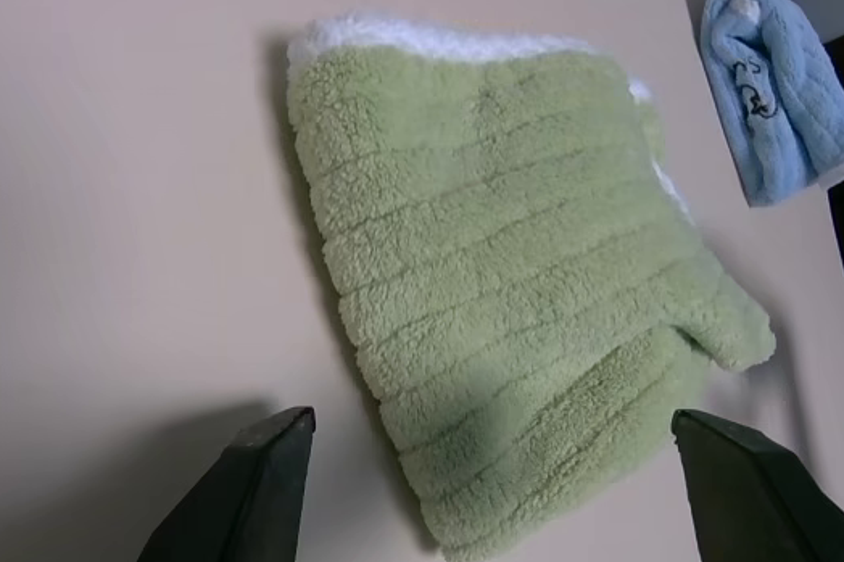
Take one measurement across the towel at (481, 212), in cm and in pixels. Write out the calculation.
True span ≈ 12.8 cm
Edge pixels: (376, 20), (624, 470)
Span in pixels = √((624 - 376)² + (470 - 20)²) = 514 px
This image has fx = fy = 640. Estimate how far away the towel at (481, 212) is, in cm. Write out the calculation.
Depth = focal length · true span / span in pixels = 640 · 12.8 / 514 = 15.9 cm
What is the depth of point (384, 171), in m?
0.141
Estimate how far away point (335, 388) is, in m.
0.142
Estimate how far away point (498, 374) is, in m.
0.153
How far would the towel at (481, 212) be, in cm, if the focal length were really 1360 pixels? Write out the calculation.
Depth = focal length · true span / span in pixels = 1360 · 12.8 / 514 = 33.9 cm
